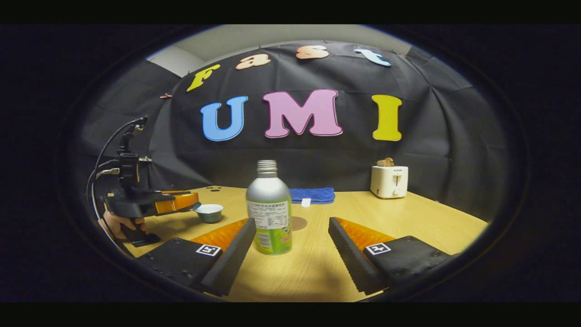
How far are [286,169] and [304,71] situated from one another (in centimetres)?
59.5

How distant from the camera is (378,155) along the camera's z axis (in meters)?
0.60

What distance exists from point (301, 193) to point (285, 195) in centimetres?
44.8

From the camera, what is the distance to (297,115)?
2.086ft

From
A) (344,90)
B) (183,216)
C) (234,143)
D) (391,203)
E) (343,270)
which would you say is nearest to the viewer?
(343,270)

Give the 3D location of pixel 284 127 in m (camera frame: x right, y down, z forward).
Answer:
(-0.035, -0.218, 0.660)

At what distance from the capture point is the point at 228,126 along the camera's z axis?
67.6 centimetres

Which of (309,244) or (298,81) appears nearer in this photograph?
(309,244)

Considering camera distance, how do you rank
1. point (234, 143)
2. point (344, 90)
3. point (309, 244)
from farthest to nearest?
1. point (234, 143)
2. point (344, 90)
3. point (309, 244)

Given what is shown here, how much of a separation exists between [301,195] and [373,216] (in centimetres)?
32.3

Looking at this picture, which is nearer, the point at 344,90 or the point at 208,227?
the point at 208,227

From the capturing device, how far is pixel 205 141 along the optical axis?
2.278ft

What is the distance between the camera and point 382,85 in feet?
1.68

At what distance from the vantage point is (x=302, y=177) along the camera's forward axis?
27.56 inches

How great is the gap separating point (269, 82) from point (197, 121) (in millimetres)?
484

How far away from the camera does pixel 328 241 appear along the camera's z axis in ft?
0.78

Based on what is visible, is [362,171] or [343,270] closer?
[343,270]

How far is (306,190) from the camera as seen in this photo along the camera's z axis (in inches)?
26.21

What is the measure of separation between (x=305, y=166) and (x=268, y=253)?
1.739 feet

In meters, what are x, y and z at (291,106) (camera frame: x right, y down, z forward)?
(-0.001, -0.329, 0.632)

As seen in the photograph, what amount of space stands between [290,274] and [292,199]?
398 millimetres

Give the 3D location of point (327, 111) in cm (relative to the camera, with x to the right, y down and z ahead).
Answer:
(16.5, -29.8, 60.5)

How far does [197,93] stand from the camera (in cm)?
66.5
